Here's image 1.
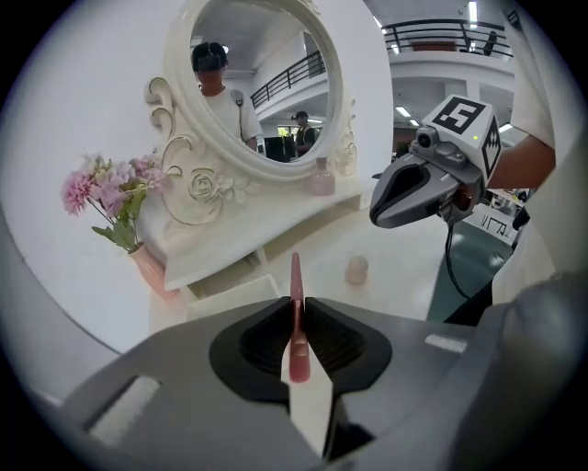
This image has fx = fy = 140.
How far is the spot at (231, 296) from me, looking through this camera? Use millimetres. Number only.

194

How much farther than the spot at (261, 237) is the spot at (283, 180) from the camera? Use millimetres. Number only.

114

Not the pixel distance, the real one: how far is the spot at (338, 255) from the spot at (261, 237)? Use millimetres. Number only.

176

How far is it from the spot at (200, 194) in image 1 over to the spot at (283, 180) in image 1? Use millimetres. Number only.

204

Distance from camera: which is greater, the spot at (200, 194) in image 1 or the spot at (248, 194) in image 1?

spot at (248, 194) in image 1

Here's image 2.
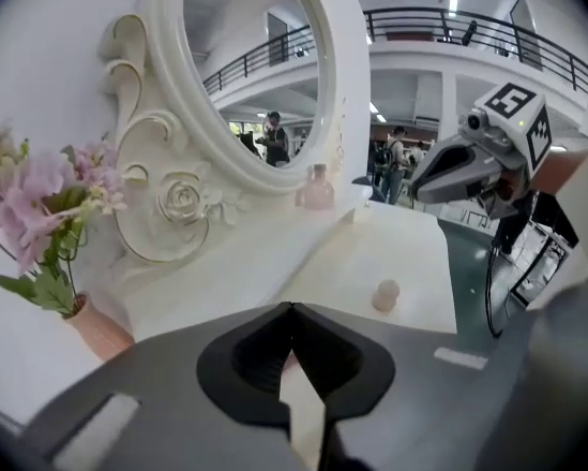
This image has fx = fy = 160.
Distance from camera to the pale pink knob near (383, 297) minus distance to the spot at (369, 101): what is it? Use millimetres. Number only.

-608

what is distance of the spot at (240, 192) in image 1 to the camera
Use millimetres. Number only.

295

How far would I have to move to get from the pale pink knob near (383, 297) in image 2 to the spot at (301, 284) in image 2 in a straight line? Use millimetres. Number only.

147

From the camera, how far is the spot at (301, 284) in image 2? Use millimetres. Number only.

304

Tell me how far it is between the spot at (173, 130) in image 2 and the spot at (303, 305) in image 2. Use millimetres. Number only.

221

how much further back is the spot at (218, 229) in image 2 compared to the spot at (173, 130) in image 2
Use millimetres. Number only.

101

